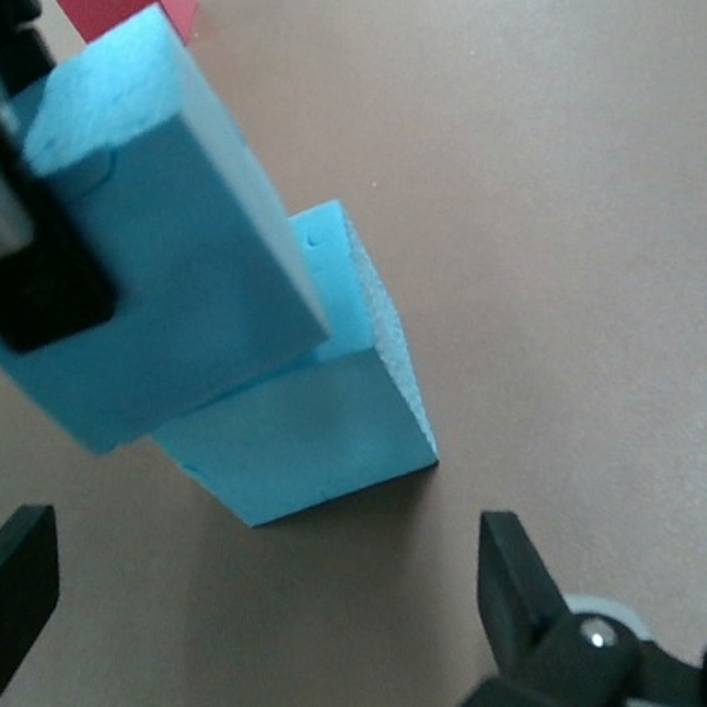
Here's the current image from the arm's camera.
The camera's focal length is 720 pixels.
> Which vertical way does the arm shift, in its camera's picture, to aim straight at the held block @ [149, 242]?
Direction: up.
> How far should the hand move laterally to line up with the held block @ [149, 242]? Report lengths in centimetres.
Estimate: 2.1 centimeters to the left.
